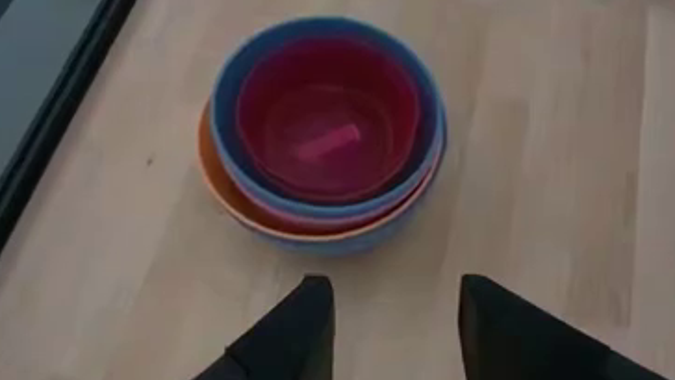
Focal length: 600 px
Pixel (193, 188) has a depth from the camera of 19.6 inches.
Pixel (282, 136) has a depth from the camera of 17.4 inches.
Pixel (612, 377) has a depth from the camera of 2.7 inches.
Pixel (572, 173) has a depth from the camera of 18.4 inches.
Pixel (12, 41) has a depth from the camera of 65.0 inches.
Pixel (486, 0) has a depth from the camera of 22.0 inches.
